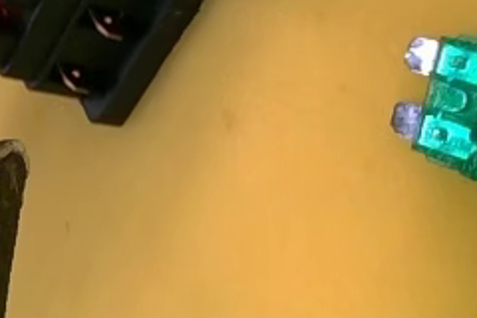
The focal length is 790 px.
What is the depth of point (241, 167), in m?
0.140
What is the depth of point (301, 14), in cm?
13.3
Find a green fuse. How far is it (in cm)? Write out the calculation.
Pixel: (464, 108)
Edges: (439, 160), (473, 37)
Size in pixels = sqrt((473 - 439)^2 + (160 - 37)^2) = 128 px
Actual size ≈ 1.7 cm
Depth = focal length * actual size / size in pixels = 790 * 1.7 / 128 = 10.5 cm
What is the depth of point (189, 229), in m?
0.148
